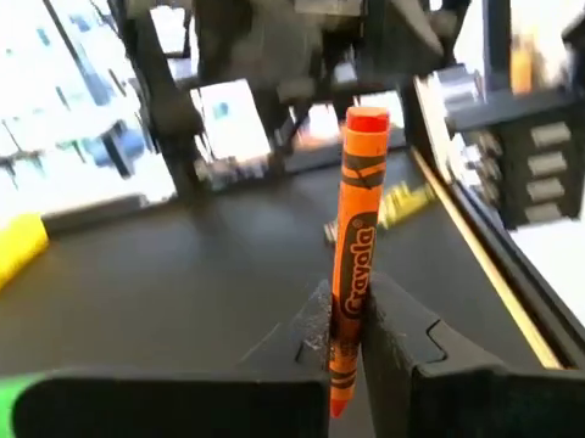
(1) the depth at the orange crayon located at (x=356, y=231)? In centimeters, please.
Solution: It's about 8.1 centimeters away.
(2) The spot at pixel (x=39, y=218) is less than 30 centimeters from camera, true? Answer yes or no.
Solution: No
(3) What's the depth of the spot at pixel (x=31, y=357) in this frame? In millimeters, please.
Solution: 404 millimeters, roughly.
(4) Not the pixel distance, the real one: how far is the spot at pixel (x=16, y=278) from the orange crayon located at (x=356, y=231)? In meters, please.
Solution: Around 0.647 meters.
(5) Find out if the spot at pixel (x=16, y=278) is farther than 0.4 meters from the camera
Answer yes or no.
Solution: Yes
